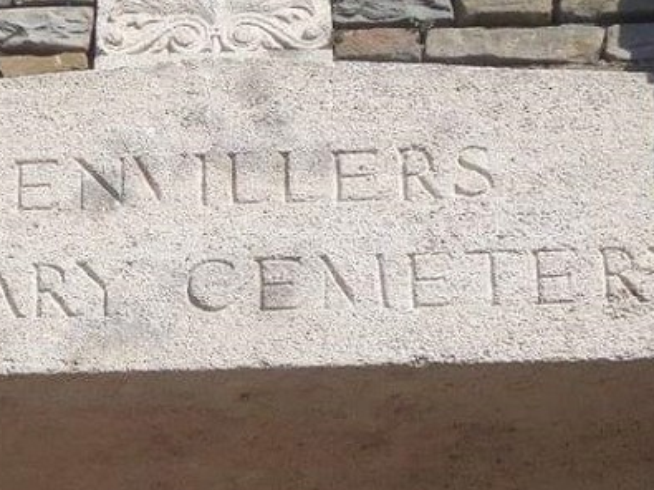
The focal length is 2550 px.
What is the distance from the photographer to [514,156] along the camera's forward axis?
14.6 ft

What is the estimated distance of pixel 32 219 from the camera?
4.41 meters

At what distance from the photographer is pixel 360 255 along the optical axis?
4336 mm

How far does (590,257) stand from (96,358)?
846 millimetres

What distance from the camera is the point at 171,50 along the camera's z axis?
4695 mm

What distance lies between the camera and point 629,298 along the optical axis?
429cm

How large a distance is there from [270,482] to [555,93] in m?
0.86

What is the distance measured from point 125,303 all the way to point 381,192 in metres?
0.49

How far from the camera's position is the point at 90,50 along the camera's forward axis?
475 cm

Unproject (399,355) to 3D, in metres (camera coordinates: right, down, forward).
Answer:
(0.12, 0.18, 4.20)

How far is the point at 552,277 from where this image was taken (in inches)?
169

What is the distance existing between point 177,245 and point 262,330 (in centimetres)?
23

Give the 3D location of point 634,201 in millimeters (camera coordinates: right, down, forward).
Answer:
(525, -75, 4409)

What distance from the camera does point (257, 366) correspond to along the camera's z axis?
422 centimetres

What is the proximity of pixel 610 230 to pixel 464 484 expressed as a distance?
1.79ft

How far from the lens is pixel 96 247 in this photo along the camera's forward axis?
437cm

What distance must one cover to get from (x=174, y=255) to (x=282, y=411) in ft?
1.06

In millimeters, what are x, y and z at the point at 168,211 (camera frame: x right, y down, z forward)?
(-275, -59, 4413)
